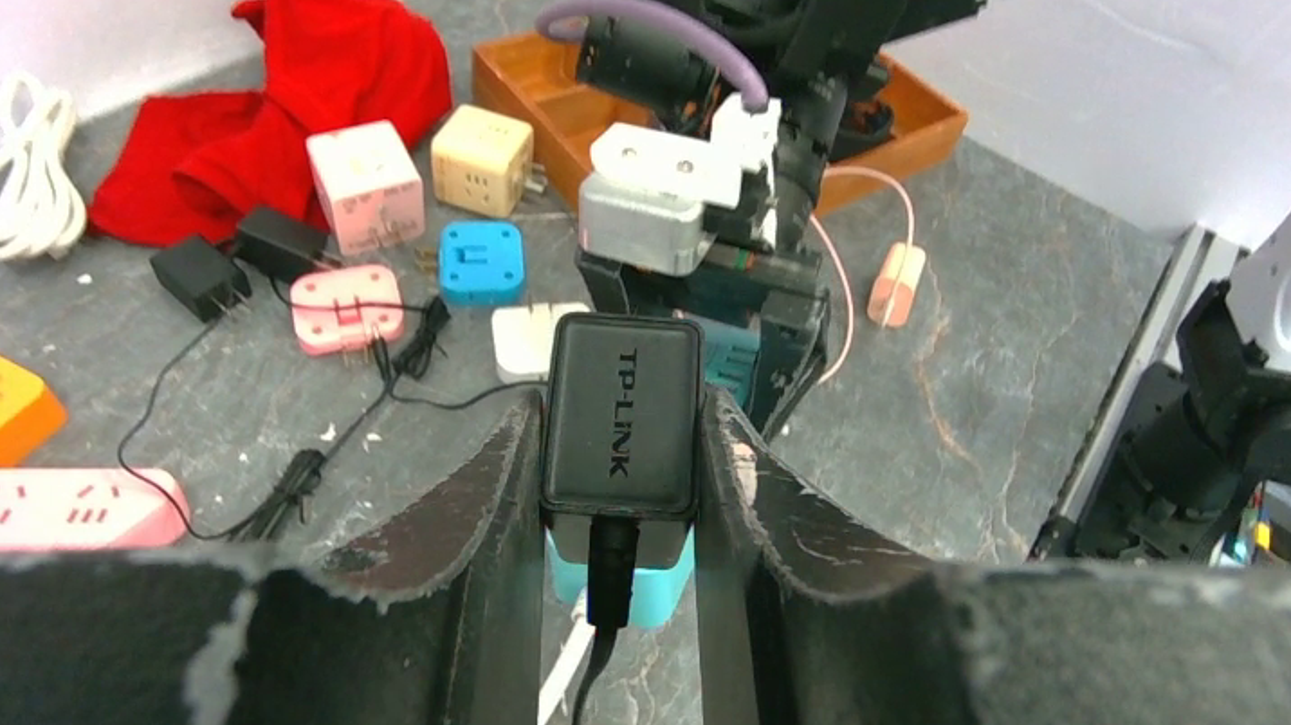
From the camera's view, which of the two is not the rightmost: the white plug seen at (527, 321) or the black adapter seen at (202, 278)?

the black adapter

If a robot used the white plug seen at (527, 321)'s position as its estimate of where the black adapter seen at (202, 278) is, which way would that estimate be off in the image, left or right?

right

